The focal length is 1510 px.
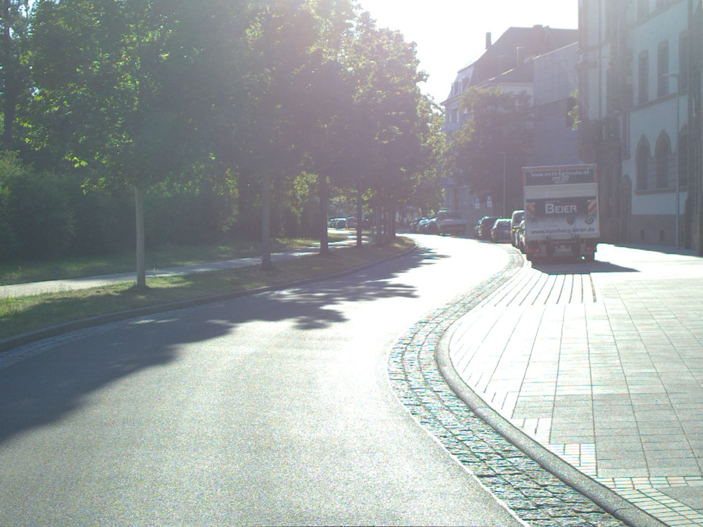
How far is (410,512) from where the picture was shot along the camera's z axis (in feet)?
25.6

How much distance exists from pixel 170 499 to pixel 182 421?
2.82 m

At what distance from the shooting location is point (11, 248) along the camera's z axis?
35.9 metres

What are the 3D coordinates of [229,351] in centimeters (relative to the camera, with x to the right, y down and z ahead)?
(-130, 93, 1596)

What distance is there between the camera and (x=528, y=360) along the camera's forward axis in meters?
15.1

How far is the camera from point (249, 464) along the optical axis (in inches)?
355

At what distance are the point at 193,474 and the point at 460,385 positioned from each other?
504 cm

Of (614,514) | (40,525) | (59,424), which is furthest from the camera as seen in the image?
(59,424)

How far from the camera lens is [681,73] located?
68735mm

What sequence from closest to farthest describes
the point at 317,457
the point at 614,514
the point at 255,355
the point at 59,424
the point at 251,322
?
the point at 614,514, the point at 317,457, the point at 59,424, the point at 255,355, the point at 251,322

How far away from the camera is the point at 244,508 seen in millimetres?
7708

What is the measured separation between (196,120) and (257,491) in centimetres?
1895

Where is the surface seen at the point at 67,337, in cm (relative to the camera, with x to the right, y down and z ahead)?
(-344, 89, 1827)

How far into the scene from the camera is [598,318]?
20.3 meters

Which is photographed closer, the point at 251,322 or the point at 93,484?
the point at 93,484

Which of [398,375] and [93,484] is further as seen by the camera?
[398,375]

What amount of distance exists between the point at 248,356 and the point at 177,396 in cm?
331

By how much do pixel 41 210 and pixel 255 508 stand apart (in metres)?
32.3

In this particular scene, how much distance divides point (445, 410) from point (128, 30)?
52.2 feet

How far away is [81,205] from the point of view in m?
39.7

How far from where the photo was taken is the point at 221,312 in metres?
22.2

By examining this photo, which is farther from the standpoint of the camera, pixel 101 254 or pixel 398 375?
pixel 101 254

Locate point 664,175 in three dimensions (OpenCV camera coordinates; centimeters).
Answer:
(1469, -409, 7063)
